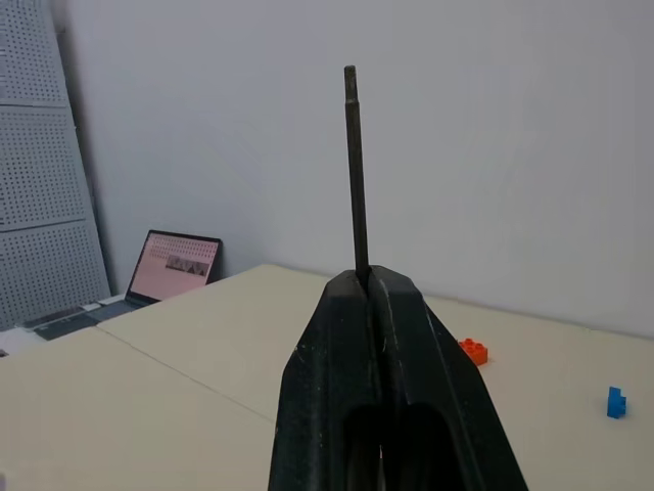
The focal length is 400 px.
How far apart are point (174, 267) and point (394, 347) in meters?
1.13

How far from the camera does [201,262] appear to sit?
105.9cm

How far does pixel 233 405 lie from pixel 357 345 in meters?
0.42

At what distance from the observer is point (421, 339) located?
6.8 centimetres

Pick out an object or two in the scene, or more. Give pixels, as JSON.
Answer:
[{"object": "white perforated panel", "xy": [41, 165]}]

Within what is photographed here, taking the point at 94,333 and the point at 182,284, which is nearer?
the point at 94,333

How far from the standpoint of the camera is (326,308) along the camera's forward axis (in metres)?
0.08

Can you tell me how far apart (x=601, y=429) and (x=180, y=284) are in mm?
957

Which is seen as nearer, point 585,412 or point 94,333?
point 585,412

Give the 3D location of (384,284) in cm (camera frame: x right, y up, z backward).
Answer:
(1.3, -0.8, -8.2)

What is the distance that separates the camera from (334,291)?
81mm

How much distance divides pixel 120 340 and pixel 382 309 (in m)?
0.65

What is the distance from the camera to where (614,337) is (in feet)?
1.74

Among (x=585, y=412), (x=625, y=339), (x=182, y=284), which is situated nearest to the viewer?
(x=585, y=412)

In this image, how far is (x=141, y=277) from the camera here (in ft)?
3.90

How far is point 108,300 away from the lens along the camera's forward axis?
4.079 ft

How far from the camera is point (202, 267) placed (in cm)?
105.1

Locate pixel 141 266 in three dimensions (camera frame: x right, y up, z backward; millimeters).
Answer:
(-540, -60, -1208)
